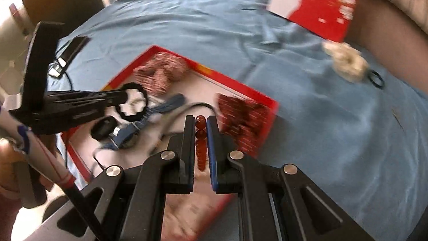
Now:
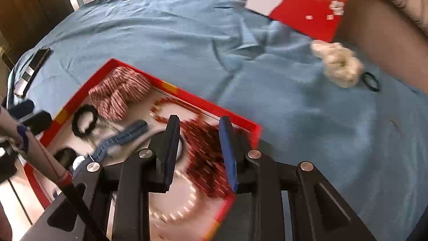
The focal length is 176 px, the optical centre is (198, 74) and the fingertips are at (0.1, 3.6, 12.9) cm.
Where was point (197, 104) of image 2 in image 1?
[227, 84]
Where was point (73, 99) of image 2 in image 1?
[118, 76]
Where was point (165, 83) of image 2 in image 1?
[201, 66]
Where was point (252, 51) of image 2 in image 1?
[272, 46]
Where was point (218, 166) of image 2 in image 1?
[244, 128]
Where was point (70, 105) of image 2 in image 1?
[114, 81]
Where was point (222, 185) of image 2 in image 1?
[246, 144]
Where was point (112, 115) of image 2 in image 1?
[156, 89]
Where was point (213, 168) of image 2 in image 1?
[239, 130]
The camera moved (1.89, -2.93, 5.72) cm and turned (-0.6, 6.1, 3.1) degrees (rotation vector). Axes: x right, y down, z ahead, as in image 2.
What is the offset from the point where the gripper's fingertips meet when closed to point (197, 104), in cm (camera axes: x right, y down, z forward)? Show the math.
Same point in image 1: (227, 84)
Lens distortion: small
Without the rotation = (227, 84) rotated by (0.6, -6.1, -3.1) degrees = (208, 81)
Disparity in y = 81 − 104 = -23 px
Pixels from centre = 81 − 74 = 7 px
Depth = (focal length × move down − pixels from centre × move ahead) / disparity = (176 × (-2.93) − 7 × 5.72) / (-23) = (-515.68 − 40.04) / (-23) = -555.72 / (-23) = 24.2 cm
Right of the camera = (x − centre x) × depth / focal length = (197 − 198) × 24.2 / 176 = -0.1 cm
Down from the camera = (y − centre y) × depth / focal length = (104 − 74) × 24.2 / 176 = 4.1 cm
From the fingertips = (right, down, depth) − fingertips = (-0.1, 4.1, 24.2) − (0.1, 3.6, 12.9) = (-0.2, 0.5, 11.3) cm
Is that point where the fingertips would close? no
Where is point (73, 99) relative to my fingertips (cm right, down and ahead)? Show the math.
Same point in image 1: (118, 76)
Lens distortion: too large to triangulate
Depth by eye ≈ 22.4 cm
Right of the camera ≈ -19.7 cm
Down from the camera ≈ 3.9 cm
From the fingertips = (right, down, depth) − fingertips = (-19.7, 3.9, 22.4) − (0.1, 3.6, 12.9) = (-19.8, 0.3, 9.5) cm
Is that point where the fingertips would close? no
